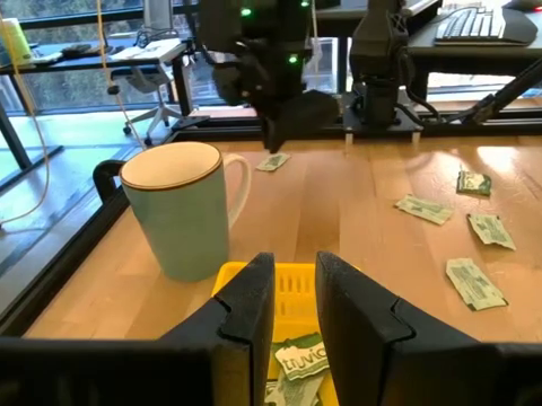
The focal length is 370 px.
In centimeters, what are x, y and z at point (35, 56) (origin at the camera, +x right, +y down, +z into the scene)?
(-117.9, -73.2, 179.4)

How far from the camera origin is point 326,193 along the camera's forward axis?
1.624 feet

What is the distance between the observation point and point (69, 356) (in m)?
0.035

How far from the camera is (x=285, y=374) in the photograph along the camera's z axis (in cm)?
25.7

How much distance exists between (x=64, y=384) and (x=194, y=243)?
1.031ft

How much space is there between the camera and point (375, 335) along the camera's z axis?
0.063 m

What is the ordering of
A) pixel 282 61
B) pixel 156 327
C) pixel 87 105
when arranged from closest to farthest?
1. pixel 156 327
2. pixel 282 61
3. pixel 87 105

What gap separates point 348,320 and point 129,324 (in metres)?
0.301

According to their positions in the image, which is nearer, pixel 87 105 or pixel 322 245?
pixel 322 245

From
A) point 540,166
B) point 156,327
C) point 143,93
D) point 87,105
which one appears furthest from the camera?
point 87,105

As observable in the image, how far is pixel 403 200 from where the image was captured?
46.4cm

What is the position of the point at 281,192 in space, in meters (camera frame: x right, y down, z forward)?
(0.014, -0.015, 0.504)

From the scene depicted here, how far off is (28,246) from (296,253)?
186.2cm

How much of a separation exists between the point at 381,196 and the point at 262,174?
177 millimetres

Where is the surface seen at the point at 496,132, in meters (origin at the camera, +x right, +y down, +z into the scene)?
(0.367, -0.115, 0.601)

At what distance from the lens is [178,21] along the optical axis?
299.4 centimetres

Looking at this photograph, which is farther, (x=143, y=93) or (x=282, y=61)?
(x=143, y=93)

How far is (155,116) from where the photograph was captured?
282.5cm

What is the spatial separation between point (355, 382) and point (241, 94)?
0.386m

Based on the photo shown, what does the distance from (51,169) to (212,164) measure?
2.614 m

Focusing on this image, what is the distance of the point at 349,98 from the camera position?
730mm

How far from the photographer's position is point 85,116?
3343 millimetres
